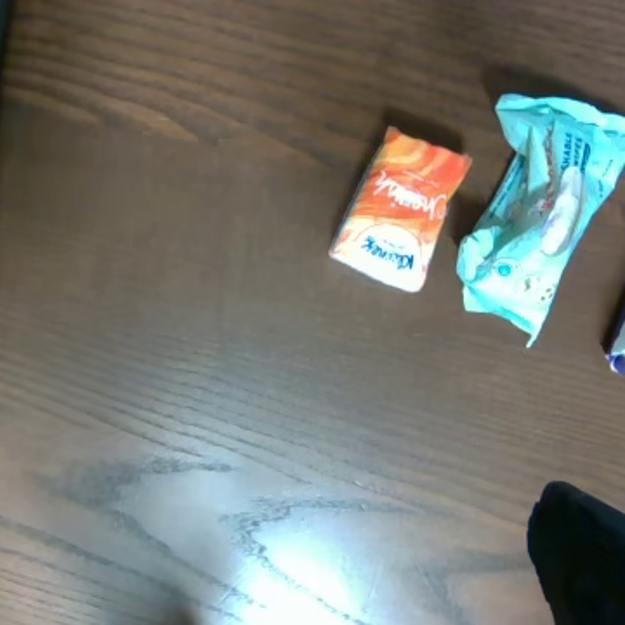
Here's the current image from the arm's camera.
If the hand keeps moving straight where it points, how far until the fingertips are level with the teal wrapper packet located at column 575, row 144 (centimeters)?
20.8 centimeters along the approach axis.
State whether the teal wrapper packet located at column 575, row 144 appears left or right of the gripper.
The answer is right.
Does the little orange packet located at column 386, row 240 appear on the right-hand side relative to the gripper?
yes
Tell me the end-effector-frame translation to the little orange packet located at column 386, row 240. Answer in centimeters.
Shift 6.5 centimeters to the right, 2.0 centimeters down and 20.3 centimeters forward.
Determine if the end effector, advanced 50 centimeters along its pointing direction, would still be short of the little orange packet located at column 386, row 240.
no
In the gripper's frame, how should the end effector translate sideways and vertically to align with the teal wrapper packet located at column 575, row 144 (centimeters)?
To center the teal wrapper packet located at column 575, row 144 on the tool axis, the gripper moves 15.4 centimeters to the right and 2.6 centimeters up.
